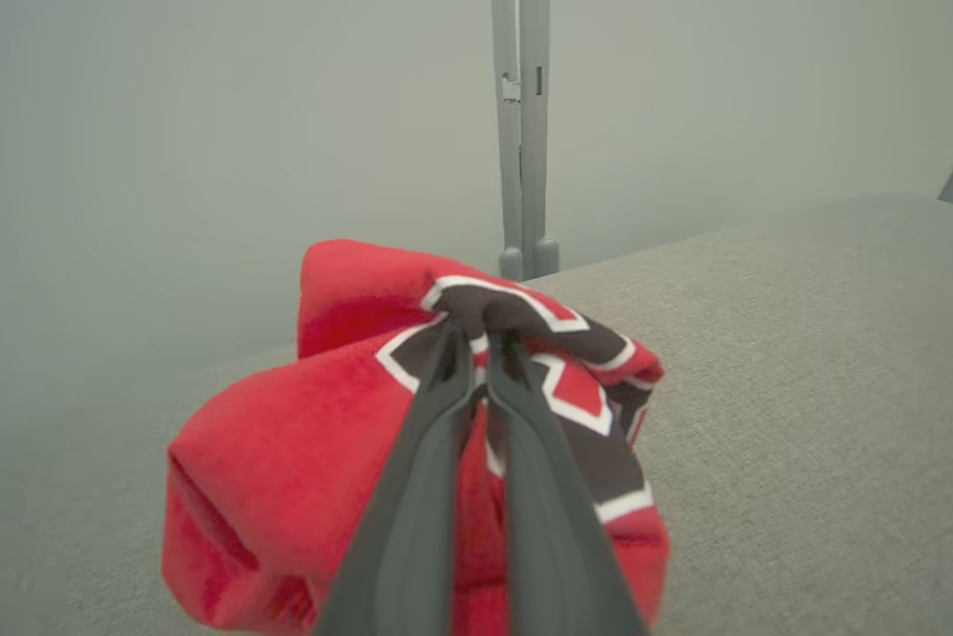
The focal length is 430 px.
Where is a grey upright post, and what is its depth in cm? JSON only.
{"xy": [530, 132], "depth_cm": 61.0}
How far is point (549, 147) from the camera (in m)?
0.630
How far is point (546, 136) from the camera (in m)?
0.619
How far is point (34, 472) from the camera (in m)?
0.297
